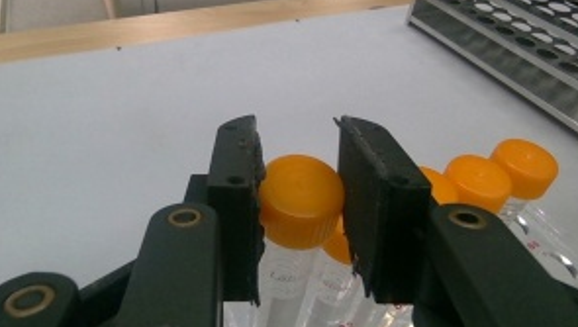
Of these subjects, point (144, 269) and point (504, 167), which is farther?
point (504, 167)

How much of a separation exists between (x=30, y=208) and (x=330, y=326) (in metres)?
0.21

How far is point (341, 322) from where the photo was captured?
0.15 metres

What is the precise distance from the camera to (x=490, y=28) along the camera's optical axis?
0.42m

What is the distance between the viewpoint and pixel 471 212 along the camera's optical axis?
0.08 metres

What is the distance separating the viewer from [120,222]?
0.843 ft

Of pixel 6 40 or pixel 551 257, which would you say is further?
pixel 6 40

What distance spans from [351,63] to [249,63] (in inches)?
4.02

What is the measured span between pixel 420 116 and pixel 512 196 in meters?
0.23

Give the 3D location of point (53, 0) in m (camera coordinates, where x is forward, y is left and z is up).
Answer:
(1.928, 1.134, 0.784)

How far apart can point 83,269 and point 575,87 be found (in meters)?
0.39

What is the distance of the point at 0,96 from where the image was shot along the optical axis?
12.82 inches

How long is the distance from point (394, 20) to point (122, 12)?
54.59 inches

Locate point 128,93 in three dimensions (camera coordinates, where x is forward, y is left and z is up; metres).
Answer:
(0.351, 0.137, 0.060)

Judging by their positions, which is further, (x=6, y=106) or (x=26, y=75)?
(x=26, y=75)

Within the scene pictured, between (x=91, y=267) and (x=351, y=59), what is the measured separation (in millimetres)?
312

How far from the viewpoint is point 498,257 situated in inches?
2.60

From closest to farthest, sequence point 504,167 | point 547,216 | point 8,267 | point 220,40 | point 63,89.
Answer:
point 504,167 < point 8,267 < point 547,216 < point 63,89 < point 220,40

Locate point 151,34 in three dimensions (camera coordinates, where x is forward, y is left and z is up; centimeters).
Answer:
(46.2, 15.4, 14.5)

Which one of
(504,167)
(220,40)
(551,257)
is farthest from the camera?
(220,40)

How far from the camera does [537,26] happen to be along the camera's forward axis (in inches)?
15.00

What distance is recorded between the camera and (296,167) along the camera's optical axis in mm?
114

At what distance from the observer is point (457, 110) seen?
0.39 m
